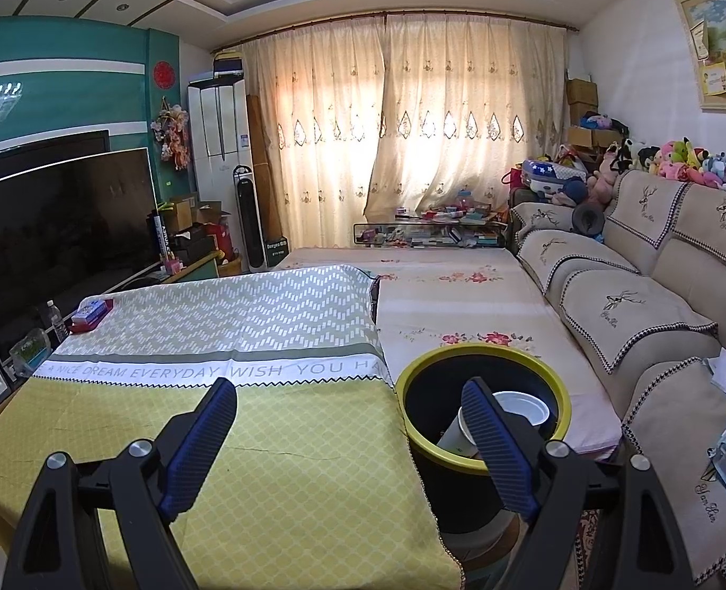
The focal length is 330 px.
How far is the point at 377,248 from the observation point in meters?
2.62

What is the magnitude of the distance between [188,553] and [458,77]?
3.13 meters

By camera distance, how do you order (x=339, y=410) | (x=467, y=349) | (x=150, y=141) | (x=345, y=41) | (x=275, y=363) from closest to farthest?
(x=339, y=410)
(x=275, y=363)
(x=467, y=349)
(x=150, y=141)
(x=345, y=41)

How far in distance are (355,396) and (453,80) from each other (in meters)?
2.91

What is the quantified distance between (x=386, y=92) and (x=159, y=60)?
6.620ft

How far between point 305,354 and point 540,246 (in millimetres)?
1749

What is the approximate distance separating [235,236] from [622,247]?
2870mm

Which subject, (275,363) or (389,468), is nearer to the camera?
(389,468)

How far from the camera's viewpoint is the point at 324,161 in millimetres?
2810

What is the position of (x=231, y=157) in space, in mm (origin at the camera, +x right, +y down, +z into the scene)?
(-1104, -1177, 2439)

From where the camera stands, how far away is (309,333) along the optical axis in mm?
459

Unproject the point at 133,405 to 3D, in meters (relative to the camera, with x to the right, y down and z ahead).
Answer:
(-0.281, 0.136, 0.311)

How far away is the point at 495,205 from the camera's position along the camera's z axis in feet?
8.81

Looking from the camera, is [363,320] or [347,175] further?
[347,175]

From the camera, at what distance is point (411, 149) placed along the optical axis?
2675 millimetres

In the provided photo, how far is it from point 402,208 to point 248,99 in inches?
70.32

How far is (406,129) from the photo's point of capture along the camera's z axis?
260.3 cm

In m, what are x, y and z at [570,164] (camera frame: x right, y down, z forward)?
(1.763, -1.092, 2.180)

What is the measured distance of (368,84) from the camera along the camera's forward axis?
2454 mm

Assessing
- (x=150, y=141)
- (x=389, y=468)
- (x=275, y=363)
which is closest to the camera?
(x=389, y=468)

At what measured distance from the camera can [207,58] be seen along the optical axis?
7.806ft

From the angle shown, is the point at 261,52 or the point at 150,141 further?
the point at 261,52

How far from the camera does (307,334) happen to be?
0.46m
